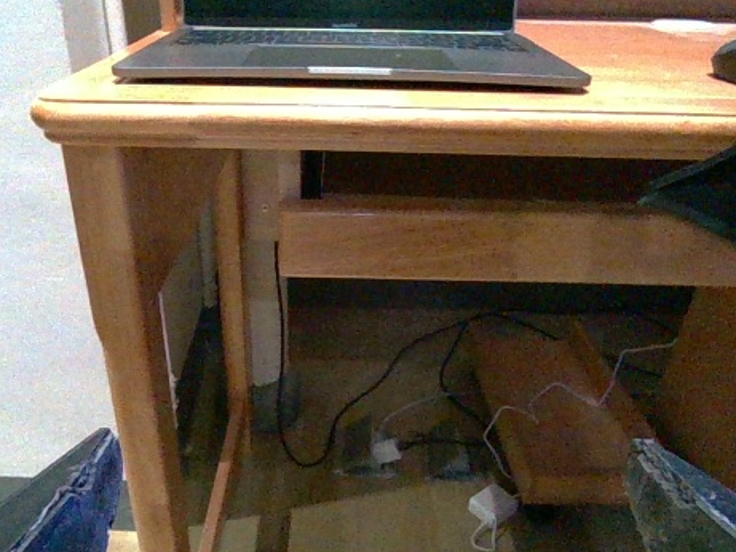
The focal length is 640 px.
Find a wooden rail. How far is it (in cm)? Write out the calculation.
Position in the image: (492, 241)
Opposite edges: (552, 282), (554, 203)
Size in pixels = √((554 - 552)² + (282 - 203)²) = 79 px
True size ≈ 4.8 cm
Distance = focal length · true size / size in pixels = 640 · 4.8 / 79 = 38.9 cm
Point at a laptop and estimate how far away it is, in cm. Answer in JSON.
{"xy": [348, 15], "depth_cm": 55.9}
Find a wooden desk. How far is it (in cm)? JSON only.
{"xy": [444, 110], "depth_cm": 35.9}
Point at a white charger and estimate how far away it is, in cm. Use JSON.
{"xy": [495, 501], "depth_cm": 104.4}
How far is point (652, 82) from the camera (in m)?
0.432
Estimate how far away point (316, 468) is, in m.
1.131
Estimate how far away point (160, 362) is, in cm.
50.5
